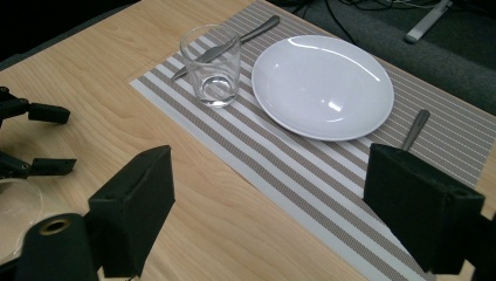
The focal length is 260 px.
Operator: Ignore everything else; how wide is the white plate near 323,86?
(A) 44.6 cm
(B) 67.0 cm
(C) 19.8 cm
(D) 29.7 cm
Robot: (C) 19.8 cm
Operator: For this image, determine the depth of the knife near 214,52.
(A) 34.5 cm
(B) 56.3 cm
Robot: (A) 34.5 cm
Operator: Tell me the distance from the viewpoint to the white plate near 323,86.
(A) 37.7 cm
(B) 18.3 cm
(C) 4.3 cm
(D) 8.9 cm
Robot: (A) 37.7 cm
